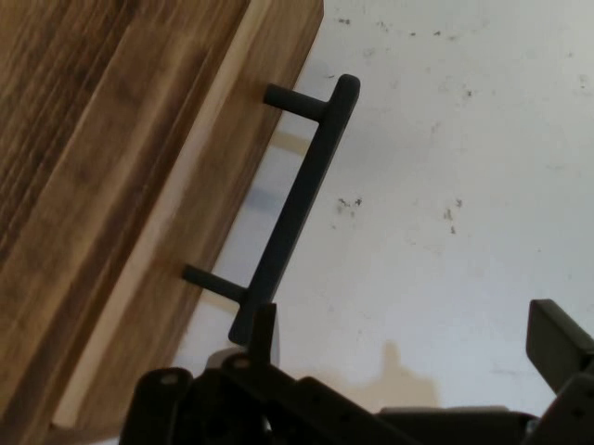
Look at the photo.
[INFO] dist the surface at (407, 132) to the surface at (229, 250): 6.2 in.
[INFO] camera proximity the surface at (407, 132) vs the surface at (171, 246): The surface at (171, 246).
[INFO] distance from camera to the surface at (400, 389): 14.5 in.
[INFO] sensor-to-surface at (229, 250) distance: 16.1 in.
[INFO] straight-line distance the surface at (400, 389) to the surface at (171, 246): 7.0 in.
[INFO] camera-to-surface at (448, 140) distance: 16.2 in.
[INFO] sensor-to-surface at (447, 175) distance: 15.9 in.
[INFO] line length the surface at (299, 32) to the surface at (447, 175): 5.8 in.
